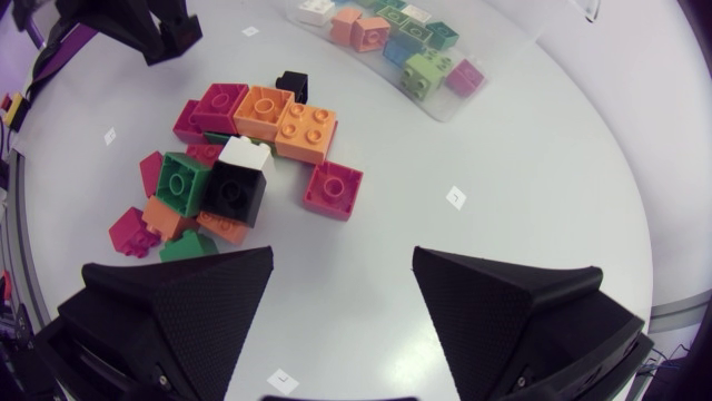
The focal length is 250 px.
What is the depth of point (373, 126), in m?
0.210
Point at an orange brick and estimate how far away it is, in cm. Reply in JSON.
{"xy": [303, 140], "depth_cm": 14.8}
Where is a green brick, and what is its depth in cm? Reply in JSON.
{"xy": [184, 172], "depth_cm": 13.6}
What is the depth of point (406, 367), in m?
0.146
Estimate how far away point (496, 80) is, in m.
0.262
